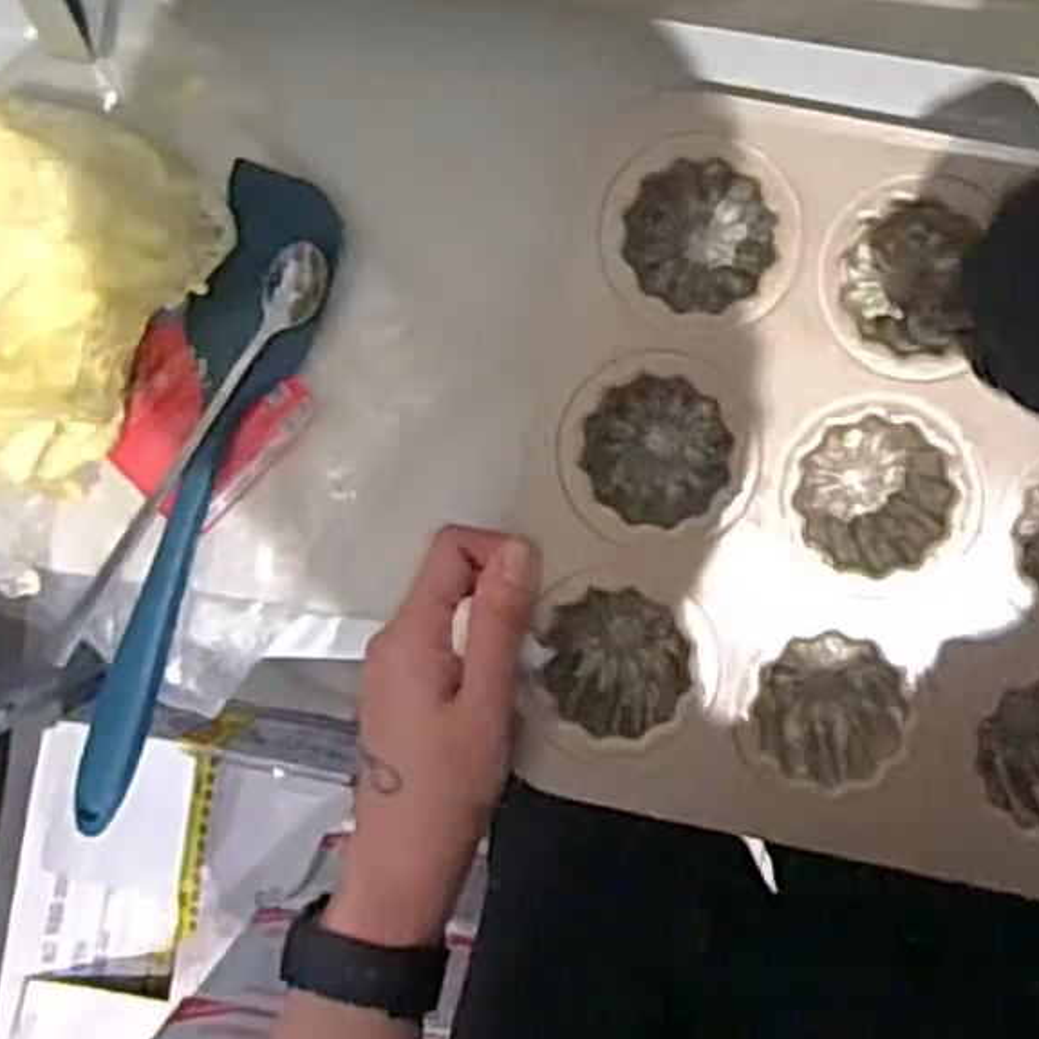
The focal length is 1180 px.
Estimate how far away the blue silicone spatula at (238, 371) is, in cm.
46.5
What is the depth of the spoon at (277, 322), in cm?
46.6
